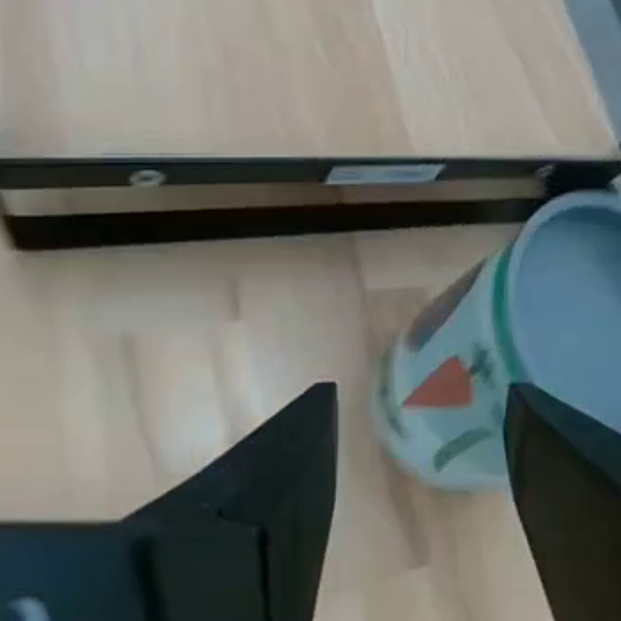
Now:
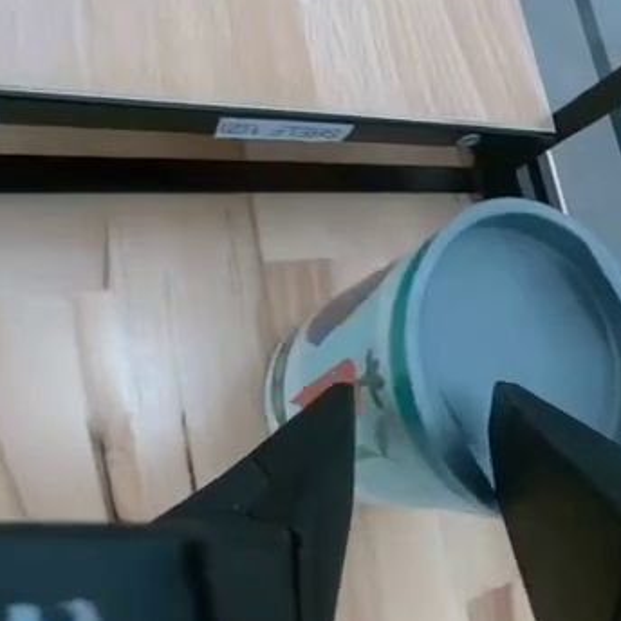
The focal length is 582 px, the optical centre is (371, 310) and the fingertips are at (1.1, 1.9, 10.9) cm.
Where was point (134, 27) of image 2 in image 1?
[262, 100]
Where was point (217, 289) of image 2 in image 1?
[327, 317]
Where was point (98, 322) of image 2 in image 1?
[231, 348]
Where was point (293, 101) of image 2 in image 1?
[391, 149]
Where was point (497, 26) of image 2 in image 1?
[564, 69]
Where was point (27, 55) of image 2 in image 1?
[184, 129]
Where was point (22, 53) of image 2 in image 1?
[180, 128]
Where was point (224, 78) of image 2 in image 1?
[334, 134]
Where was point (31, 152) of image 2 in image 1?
[176, 207]
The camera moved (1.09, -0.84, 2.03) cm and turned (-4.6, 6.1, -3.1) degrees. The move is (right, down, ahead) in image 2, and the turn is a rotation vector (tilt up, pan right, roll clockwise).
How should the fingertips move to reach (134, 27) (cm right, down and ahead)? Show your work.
In image 1: (262, 100)
Lens distortion: small
With the camera's turn undone = (262, 100) rotated by (4.6, -6.1, 3.1) degrees = (205, 31)
Shift in x = 205 − 134 = 71 px
Pixels from centre = 205 − 371 = -166 px
Depth = (focal length × move right − pixels from centre × move ahead) ÷ shift = (582 × 1.09 − (-166) × 2.03) ÷ 71 = (634.38 − (-336.98)) ÷ 71 = 971.36 ÷ 71 = 13.7 cm
Right of the camera = (x − centre x) × depth ÷ focal length = (134 − 371) × 13.7 ÷ 582 = -5.6 cm
Down from the camera = (y − centre y) × depth ÷ focal length = (27 − 310) × 13.7 ÷ 582 = -6.7 cm
Offset = (right, down, depth) − fingertips = (-5.6, -6.7, 13.7) − (1.1, 1.9, 10.9) = (-6.7, -8.6, 2.8) cm
If I closed now, would that point be between the fingertips? no
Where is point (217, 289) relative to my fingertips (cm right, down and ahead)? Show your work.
In image 1: (327, 317)
Lens distortion: small
With the camera's turn undone = (327, 317) rotated by (4.6, -6.1, 3.1) degrees = (265, 266)
Shift in x = 265 − 217 = 48 px
Pixels from centre = 265 − 371 = -106 px
Depth = (focal length × move right − pixels from centre × move ahead) ÷ shift = (582 × 1.09 − (-106) × 2.03) ÷ 48 = (634.38 − (-215.18)) ÷ 48 = 849.56 ÷ 48 = 17.7 cm
Right of the camera = (x − centre x) × depth ÷ focal length = (217 − 371) × 17.7 ÷ 582 = -4.7 cm
Down from the camera = (y − centre y) × depth ÷ focal length = (289 − 310) × 17.7 ÷ 582 = -0.6 cm
Offset = (right, down, depth) − fingertips = (-4.7, -0.6, 17.7) − (1.1, 1.9, 10.9) = (-5.8, -2.5, 6.8) cm
If I closed now, would that point be between the fingertips? no
